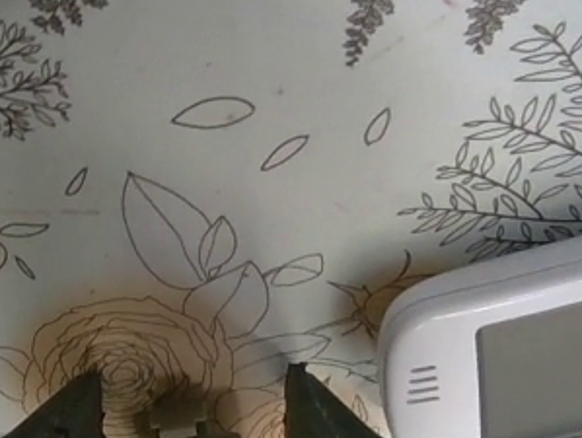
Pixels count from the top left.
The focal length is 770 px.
Say the depth of the spot at x=252, y=289. That's 13.8 cm.
How much more depth does the spot at x=199, y=403 have than the spot at x=433, y=115? Roughly 2.7 cm farther from the camera.
What is the depth value of the spot at x=417, y=82? 12.2 cm.
How far off is the spot at x=433, y=115 from the spot at x=417, y=82? Just about 0.7 cm.
what depth is the spot at x=41, y=183 at I'd estimate 11.9 cm.
